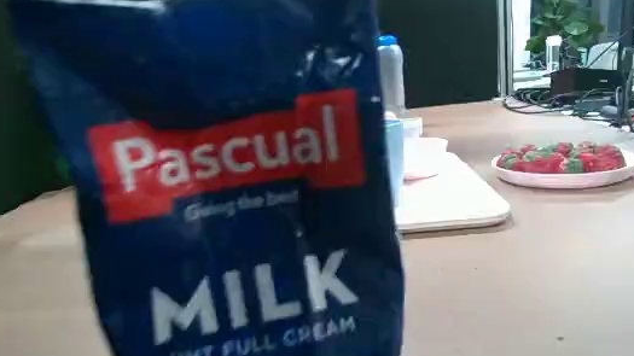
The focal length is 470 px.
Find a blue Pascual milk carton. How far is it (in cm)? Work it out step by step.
Location: (246, 222)
Opposite edges: (87, 258), (393, 215)
Size in pixels = √((393 - 87)² + (258 - 215)²) = 309 px
True size ≈ 6.5 cm
Depth = focal length · true size / size in pixels = 470 · 6.5 / 309 = 9.9 cm
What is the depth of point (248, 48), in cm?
9.1
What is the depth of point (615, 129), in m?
0.919
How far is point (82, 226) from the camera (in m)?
0.095
